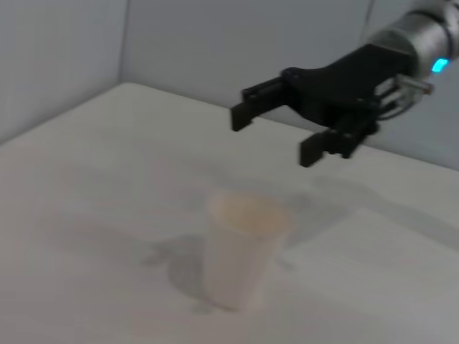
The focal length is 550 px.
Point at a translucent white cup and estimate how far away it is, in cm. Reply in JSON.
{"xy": [229, 260], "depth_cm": 44.6}
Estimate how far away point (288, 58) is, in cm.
88.9
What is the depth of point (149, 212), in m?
0.59
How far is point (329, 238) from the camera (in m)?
0.61
